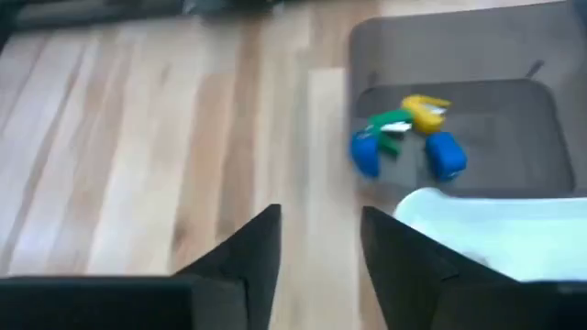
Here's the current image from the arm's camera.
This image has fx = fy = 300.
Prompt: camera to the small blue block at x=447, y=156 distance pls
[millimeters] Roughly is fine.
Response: 242mm

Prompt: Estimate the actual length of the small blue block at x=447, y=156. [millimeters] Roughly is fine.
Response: 41mm

